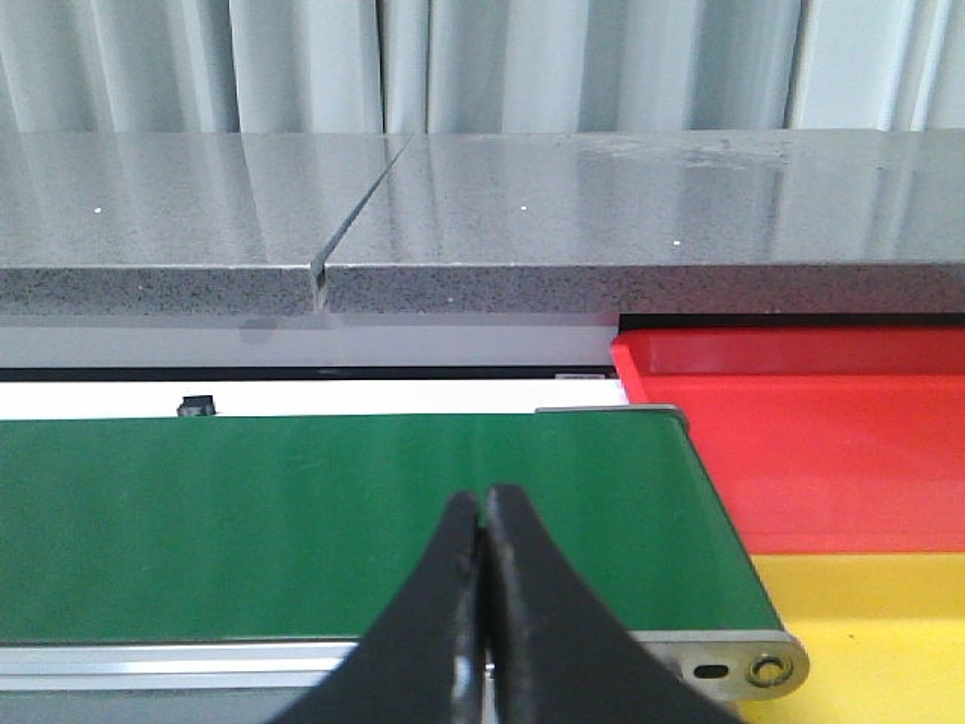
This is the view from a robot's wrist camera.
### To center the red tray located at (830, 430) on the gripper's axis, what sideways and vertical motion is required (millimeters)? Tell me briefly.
Shift 228 mm to the right and 151 mm down.

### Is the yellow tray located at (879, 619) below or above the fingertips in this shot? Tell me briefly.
In the shot, the yellow tray located at (879, 619) is below the fingertips.

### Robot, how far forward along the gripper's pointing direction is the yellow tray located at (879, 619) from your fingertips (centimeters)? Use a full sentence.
Along the tool axis, the yellow tray located at (879, 619) sits beyond the tool tip by 16.6 cm.

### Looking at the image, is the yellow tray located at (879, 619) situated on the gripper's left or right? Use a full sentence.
The yellow tray located at (879, 619) is positioned to the gripper's right.

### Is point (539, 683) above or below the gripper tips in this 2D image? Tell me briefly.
Point (539, 683) appears below the gripper tips in the 2D image.

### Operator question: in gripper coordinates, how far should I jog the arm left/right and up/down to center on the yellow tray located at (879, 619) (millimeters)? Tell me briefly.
Shift 176 mm to the right and 159 mm down.

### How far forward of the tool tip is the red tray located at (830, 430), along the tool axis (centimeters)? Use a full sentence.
Depth-wise, along the approach, the red tray located at (830, 430) lies in front of the fingers by 33.4 cm.

